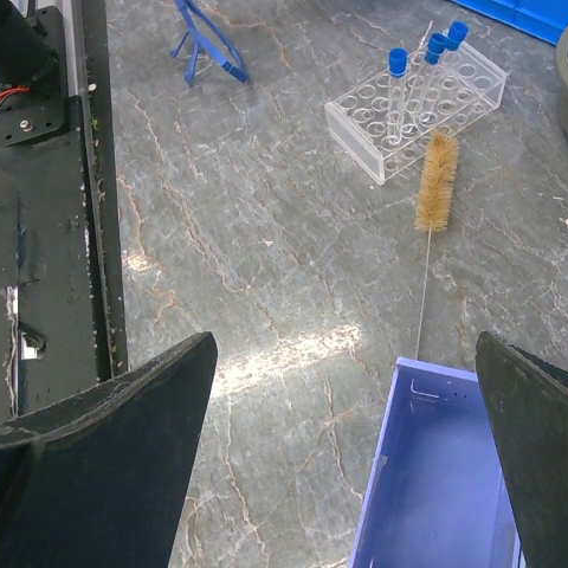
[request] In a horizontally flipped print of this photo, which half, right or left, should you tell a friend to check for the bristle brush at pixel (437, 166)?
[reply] left
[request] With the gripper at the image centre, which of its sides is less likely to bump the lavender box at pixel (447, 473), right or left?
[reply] left
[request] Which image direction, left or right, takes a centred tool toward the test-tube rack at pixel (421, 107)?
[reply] right
